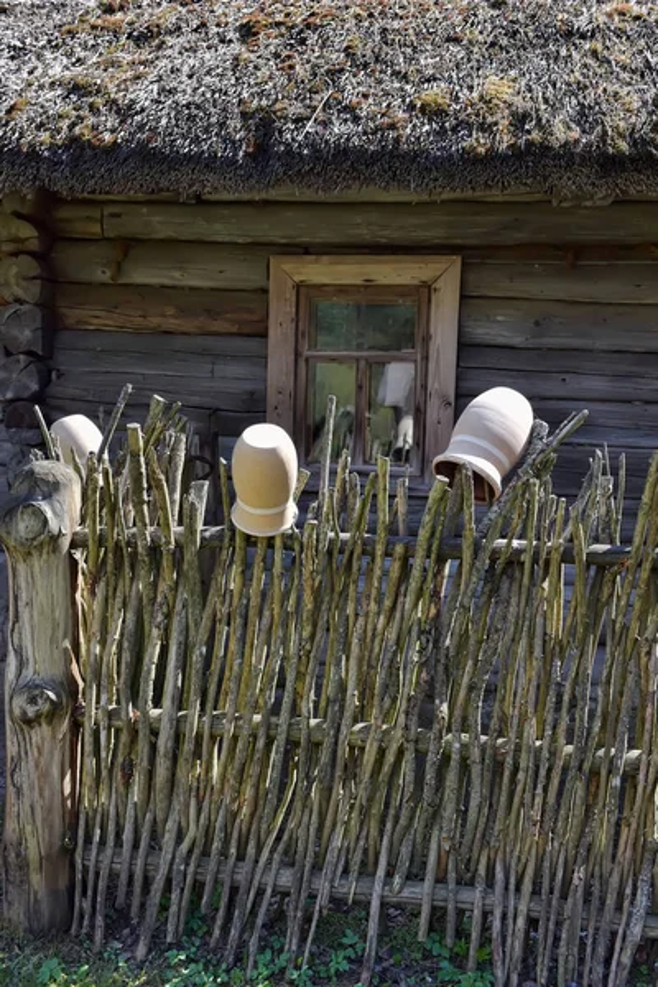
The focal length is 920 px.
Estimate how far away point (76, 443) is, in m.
3.330
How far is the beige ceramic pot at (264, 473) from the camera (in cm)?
268.4
